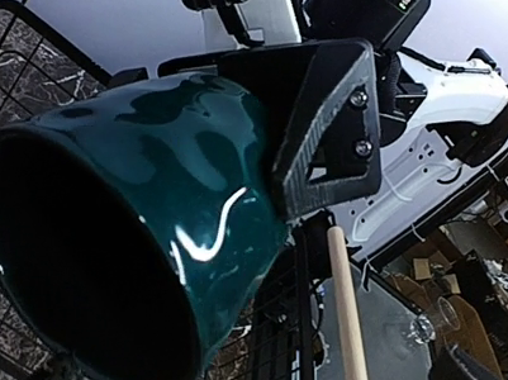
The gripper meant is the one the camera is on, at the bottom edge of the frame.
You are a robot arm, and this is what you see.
tool tip to the small dark green cup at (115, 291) along axis: 4.1 centimeters
lateral correction for the small dark green cup: 4.6 centimeters left
